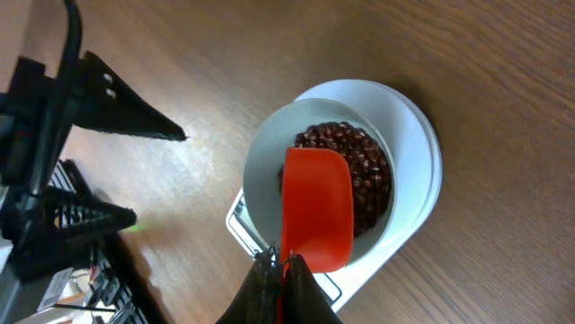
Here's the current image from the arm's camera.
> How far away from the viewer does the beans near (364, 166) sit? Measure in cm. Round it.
22 centimetres
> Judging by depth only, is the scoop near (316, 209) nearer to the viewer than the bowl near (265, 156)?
yes
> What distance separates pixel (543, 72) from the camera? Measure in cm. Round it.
20 centimetres
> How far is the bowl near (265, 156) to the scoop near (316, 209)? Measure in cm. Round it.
14 centimetres
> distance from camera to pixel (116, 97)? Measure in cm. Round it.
20 centimetres
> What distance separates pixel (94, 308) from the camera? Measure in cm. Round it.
48 centimetres
